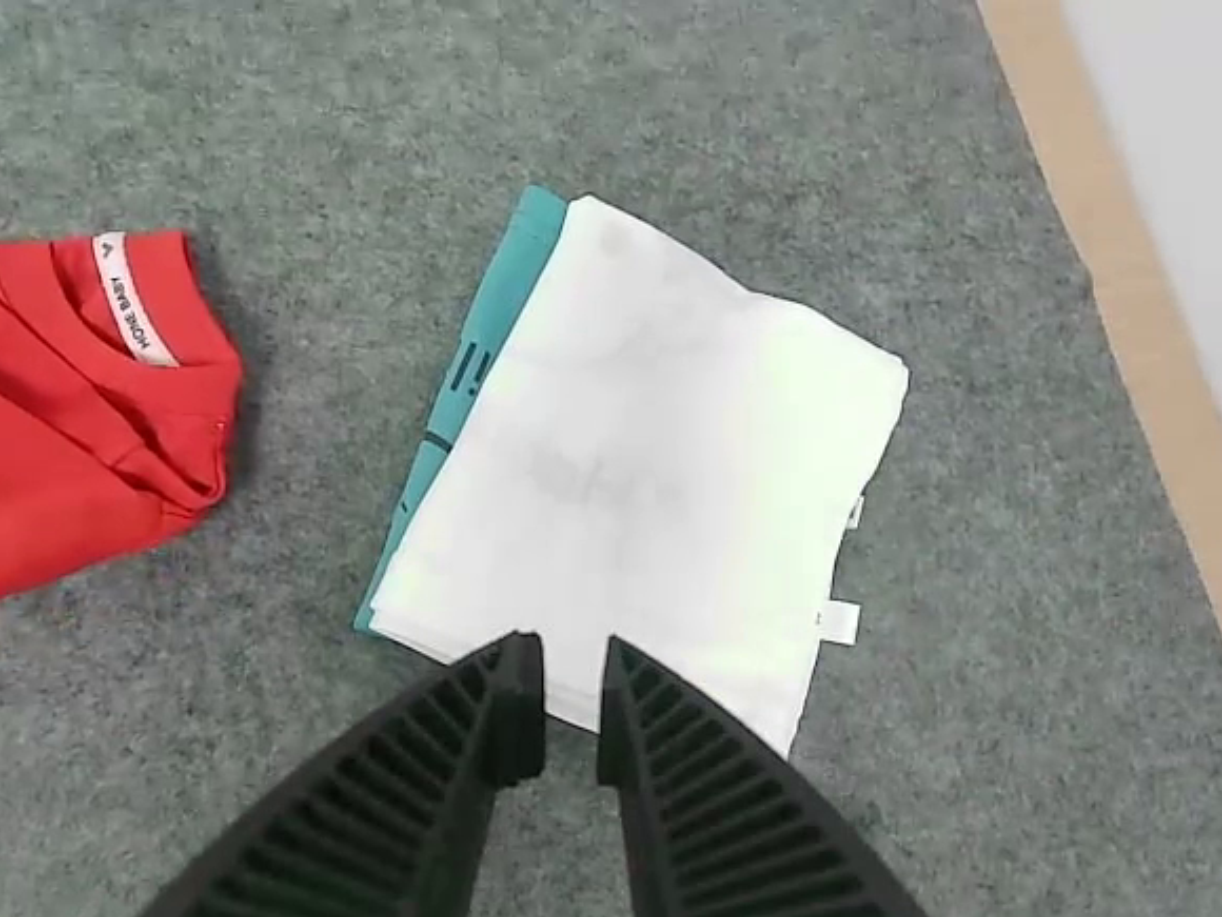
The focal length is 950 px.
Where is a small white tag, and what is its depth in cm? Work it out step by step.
Pixel: (140, 336)
Opposite edges: (101, 234), (156, 366)
Size in the image = sqrt((156 - 101)**2 + (366 - 234)**2) = 143 px
True size ~ 4.8 cm
Distance = focal length * true size / size in the image = 950 * 4.8 / 143 = 31.9 cm
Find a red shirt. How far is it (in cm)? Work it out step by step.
Pixel: (79, 369)
Opposite edges: (76, 239), (76, 568)
Size in the image = 568 - 239 = 329 px
True size ~ 10.8 cm
Distance = focal length * true size / size in the image = 950 * 10.8 / 329 = 31.2 cm
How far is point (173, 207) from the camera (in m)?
0.33
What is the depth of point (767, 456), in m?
0.33
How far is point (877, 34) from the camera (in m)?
0.45
